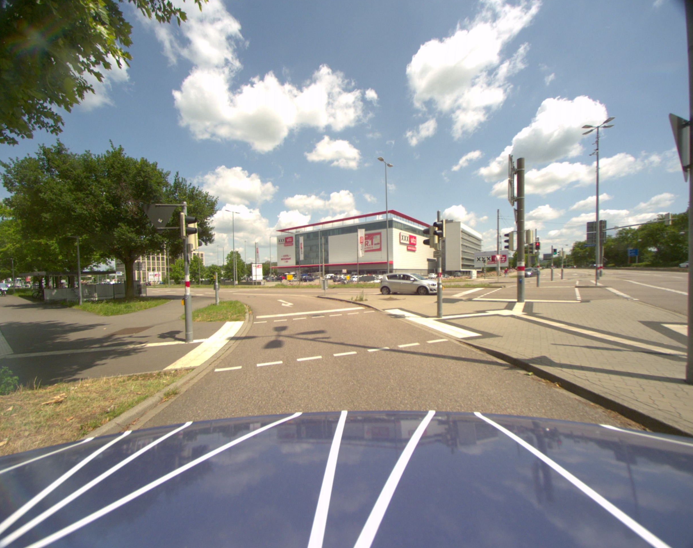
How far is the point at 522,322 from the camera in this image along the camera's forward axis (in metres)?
7.95

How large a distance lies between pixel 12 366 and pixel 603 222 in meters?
43.0

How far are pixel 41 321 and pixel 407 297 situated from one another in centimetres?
1904

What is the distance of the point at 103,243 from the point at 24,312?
593 cm

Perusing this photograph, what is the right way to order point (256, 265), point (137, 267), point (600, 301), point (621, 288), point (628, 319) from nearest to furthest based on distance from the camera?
point (628, 319) → point (600, 301) → point (621, 288) → point (137, 267) → point (256, 265)

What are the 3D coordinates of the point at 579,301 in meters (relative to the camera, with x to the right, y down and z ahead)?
(10.64, 1.28, 11.93)

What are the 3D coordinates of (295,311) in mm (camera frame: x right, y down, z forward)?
(-2513, 1851, 12478)

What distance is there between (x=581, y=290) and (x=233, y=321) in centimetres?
2016

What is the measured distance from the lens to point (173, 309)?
1476cm

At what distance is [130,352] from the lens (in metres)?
6.38

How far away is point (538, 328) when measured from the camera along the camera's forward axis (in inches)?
282

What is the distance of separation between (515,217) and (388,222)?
1471cm

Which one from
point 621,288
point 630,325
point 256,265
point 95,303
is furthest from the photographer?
point 256,265

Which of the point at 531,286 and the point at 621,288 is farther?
the point at 531,286

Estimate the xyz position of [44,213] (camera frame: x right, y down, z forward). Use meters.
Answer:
(-18.62, -3.71, 15.87)

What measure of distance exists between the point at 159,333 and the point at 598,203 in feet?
113

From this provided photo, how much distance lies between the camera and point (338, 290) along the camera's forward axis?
975 inches

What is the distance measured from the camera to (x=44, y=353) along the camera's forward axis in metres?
6.48

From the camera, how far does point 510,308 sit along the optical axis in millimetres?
11108

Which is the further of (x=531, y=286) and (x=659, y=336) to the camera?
(x=531, y=286)

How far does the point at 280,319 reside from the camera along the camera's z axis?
34.3ft

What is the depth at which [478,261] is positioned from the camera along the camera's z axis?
71440 mm

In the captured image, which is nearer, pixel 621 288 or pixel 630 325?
pixel 630 325
